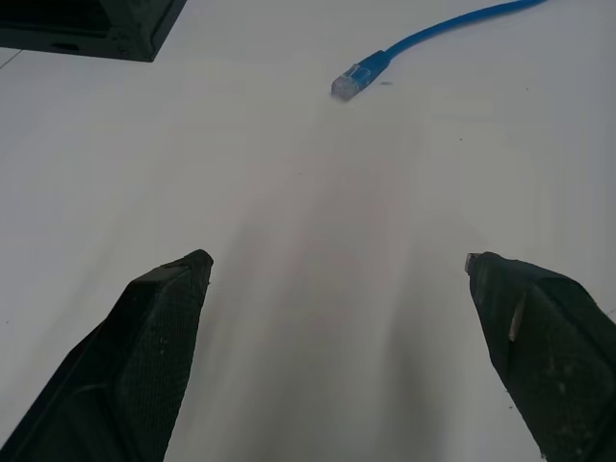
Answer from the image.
Estimate how far the plug at (351, 81) lies from the point at (553, 327) in the physical scene.
0.174 meters
What's the z-distance of the point at (278, 284) from the camera?
0.159 meters
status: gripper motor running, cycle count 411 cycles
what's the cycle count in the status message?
the cycle count is 411 cycles.
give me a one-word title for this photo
workbench
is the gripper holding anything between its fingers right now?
no, there's nothing between them
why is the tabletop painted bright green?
it isn't green, it's white
